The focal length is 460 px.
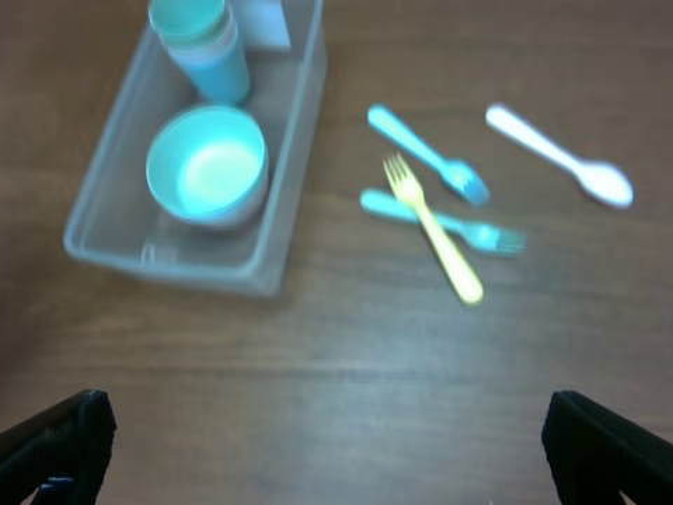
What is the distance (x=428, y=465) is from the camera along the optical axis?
37.1 cm

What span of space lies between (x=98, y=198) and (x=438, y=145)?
33.8 centimetres

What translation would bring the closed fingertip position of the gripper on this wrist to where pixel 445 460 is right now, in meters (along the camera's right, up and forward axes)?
(0.091, -0.134, 0.276)

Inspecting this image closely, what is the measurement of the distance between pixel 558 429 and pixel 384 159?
0.412 m

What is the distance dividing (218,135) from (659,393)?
464 mm

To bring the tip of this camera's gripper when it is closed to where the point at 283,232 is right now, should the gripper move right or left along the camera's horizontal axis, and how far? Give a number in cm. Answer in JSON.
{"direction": "left", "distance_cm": 4.6}

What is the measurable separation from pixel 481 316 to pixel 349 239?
14.3cm

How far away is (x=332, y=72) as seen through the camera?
534 millimetres

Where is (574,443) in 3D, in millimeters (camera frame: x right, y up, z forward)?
(44, -35, 85)

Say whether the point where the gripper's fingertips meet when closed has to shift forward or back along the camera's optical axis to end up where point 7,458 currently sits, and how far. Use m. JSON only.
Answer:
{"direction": "back", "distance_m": 0.030}

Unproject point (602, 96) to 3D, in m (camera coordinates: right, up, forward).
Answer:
(0.269, 0.159, 0.467)

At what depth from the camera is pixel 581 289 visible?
15.83 inches

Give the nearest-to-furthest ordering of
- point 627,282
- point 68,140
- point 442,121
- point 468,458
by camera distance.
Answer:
point 468,458, point 627,282, point 442,121, point 68,140

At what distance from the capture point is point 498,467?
363 millimetres

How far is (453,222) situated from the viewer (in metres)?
0.434

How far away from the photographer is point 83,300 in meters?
0.476

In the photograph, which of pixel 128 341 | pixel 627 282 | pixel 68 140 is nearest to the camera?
pixel 627 282

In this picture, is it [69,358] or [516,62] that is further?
[516,62]

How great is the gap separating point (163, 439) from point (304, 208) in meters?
0.260

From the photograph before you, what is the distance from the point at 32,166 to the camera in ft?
1.828

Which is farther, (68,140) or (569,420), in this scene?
(68,140)

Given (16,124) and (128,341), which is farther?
(16,124)

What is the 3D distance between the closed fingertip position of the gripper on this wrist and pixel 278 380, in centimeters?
33.4

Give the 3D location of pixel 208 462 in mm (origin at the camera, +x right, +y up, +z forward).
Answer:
(-114, -185, 398)

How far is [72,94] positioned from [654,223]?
27.09 inches

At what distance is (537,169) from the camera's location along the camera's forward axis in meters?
0.449

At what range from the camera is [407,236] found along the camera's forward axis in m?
0.446
